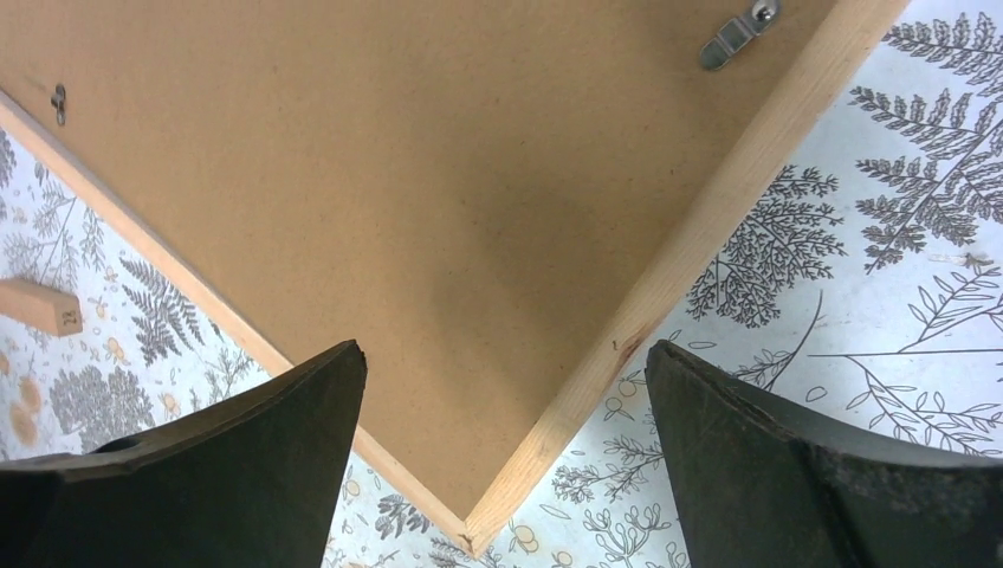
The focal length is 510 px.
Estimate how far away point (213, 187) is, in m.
0.246
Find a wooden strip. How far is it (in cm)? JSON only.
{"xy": [659, 289], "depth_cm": 17.1}
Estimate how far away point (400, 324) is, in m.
0.214
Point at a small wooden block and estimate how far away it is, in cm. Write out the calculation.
Position in the image: (36, 304)
Edge pixels: (34, 327), (47, 287)
Size in pixels = sqrt((47 - 34)**2 + (327 - 287)**2) = 42 px
Physical size ~ 2.9 cm
Depth = focal length * physical size / size in pixels = 510 * 2.9 / 42 = 35.2 cm
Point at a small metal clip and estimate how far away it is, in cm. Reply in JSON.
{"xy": [743, 28], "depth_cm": 14.7}
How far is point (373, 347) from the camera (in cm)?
22.2
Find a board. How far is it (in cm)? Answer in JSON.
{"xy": [440, 160], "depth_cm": 19.4}
